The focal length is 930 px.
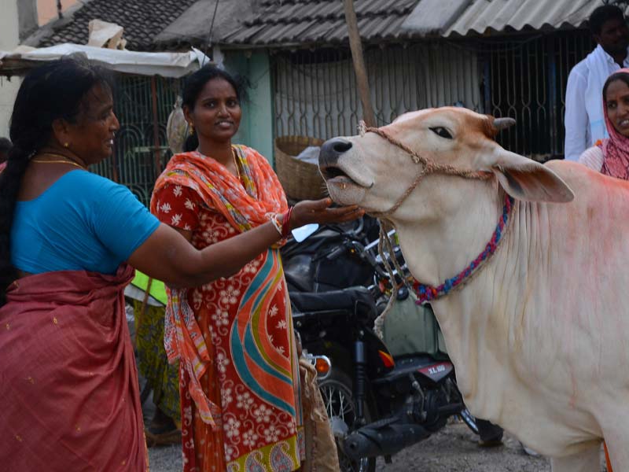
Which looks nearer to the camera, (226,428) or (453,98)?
(226,428)

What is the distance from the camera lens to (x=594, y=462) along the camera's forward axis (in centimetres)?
310

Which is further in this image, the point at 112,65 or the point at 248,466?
the point at 112,65

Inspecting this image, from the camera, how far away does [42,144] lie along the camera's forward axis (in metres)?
2.71

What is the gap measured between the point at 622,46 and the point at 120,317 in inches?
173

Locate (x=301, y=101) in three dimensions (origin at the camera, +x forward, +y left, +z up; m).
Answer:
(10.88, 0.15, 1.57)

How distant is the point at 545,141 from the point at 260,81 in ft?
11.6

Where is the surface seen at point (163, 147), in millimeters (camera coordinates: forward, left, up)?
(11320, 1849, 1081)

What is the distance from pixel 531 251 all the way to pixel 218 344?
129 cm

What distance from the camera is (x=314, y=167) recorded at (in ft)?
20.4

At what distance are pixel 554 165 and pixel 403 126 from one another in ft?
1.73

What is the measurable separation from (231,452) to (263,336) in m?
0.47

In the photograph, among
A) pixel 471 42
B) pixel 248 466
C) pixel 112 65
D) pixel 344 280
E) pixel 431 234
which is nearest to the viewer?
pixel 431 234

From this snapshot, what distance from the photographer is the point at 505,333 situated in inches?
116

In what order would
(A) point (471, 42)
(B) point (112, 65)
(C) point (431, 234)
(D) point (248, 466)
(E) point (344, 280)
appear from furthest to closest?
(A) point (471, 42) → (B) point (112, 65) → (E) point (344, 280) → (D) point (248, 466) → (C) point (431, 234)

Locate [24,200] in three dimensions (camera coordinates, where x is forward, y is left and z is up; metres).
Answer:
(2.67, 0.84, 0.10)

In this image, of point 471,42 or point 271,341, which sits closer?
point 271,341

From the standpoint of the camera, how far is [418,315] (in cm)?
553

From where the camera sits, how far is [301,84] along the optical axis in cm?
1086

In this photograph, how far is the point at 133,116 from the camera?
39.4 ft

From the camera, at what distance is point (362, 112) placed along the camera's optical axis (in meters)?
10.5

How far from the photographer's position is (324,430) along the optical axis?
12.3 ft

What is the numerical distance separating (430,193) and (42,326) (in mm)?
1232
